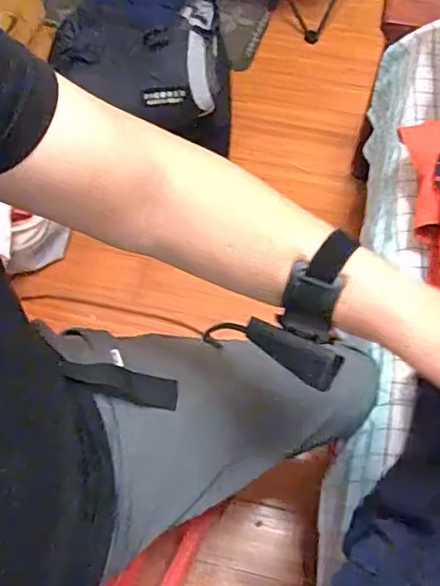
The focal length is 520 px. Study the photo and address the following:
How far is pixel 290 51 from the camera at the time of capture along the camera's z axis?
1.544 metres

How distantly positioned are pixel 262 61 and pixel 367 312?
1.384 metres

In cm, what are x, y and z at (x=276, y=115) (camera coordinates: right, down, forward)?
(17.2, -51.8, 146.4)

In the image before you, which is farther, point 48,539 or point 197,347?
point 197,347

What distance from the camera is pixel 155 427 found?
544 millimetres

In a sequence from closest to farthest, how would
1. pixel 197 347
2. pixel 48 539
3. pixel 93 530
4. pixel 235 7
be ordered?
pixel 48 539
pixel 93 530
pixel 197 347
pixel 235 7

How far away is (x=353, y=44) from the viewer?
4.943 feet

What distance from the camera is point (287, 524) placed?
3.373ft

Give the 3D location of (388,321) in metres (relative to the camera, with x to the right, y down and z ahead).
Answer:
(0.109, 0.017, 0.322)

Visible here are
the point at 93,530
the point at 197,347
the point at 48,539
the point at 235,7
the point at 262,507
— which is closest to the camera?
the point at 48,539

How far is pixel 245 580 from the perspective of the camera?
3.280 ft

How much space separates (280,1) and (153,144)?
153.9 centimetres

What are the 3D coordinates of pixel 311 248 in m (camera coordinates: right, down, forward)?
(0.062, -0.031, 0.336)

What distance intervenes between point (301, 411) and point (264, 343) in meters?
0.238

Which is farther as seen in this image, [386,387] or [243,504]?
[243,504]

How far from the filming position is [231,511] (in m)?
1.042

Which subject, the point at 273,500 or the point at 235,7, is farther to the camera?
the point at 235,7

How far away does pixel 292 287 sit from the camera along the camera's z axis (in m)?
0.345

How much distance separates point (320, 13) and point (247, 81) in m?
0.376

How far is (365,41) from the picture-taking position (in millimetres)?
1491

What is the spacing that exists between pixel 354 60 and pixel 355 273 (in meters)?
1.380

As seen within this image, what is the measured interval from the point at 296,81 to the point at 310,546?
3.941ft

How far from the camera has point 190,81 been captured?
1.134 meters
